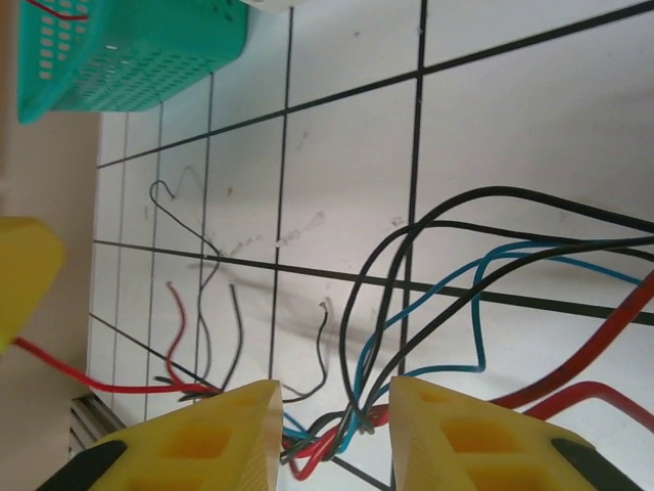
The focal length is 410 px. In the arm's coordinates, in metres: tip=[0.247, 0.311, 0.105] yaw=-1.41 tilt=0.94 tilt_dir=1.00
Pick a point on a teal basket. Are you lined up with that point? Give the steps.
Teal basket: pixel (126, 58)
Where the gripper would land, going straight down: (506, 352)
Error right in the picture: about -0.196 m
Error up in the picture: about 0.179 m
Picture right, in the arm's axes = (cos(yaw), sin(yaw)) = (cos(-1.41), sin(-1.41)) = (0.160, -0.987)
Picture up, in the arm's axes = (-sin(yaw), cos(yaw)) = (0.987, 0.160)
Move = error right * picture right + error up * picture up = -0.196 * (0.160, -0.987) + 0.179 * (0.987, 0.160) = (0.145, 0.222) m
New position = tip + move = (0.247, 0.311) + (0.145, 0.222) = (0.392, 0.533) m
Length of the move = sqrt(0.145^2 + 0.222^2) = 0.265 m
Lined up (within 0.02 m)? 0.265 >= 0.02, so no
